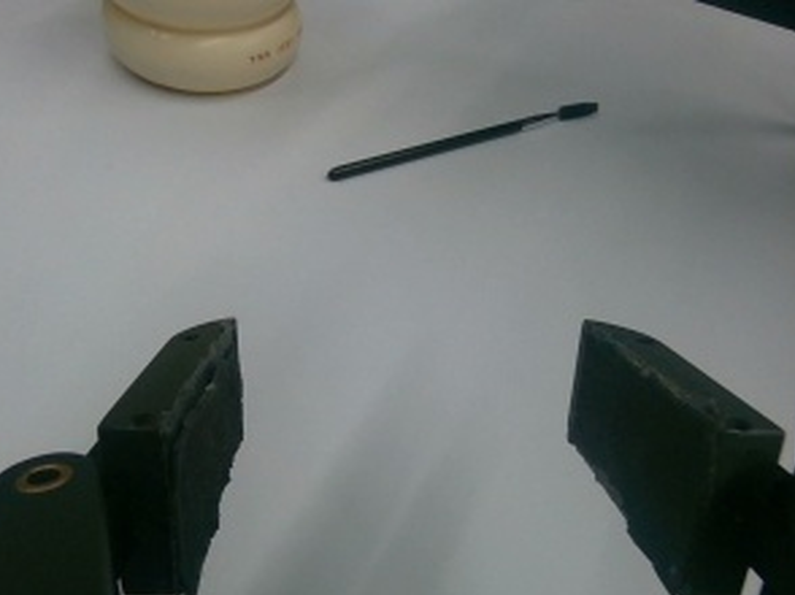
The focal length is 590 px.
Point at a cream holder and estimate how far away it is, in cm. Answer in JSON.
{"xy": [196, 58], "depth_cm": 27.9}
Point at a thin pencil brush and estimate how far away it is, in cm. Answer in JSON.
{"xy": [574, 112], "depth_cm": 32.2}
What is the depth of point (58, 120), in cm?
27.4
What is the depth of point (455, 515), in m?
0.18
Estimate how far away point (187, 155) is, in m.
0.27
